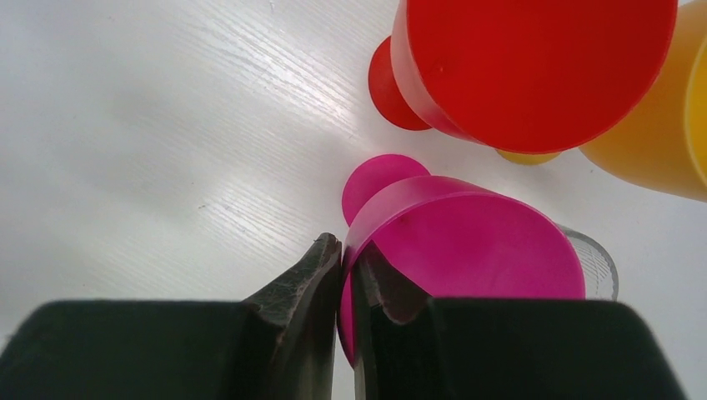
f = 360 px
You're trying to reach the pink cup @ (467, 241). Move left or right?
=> Right.
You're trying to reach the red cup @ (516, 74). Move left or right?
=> Right.
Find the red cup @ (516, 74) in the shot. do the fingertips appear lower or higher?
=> Lower.
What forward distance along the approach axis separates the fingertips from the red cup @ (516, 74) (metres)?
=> Roughly 0.065 m.
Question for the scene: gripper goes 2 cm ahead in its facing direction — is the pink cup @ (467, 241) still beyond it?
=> No.
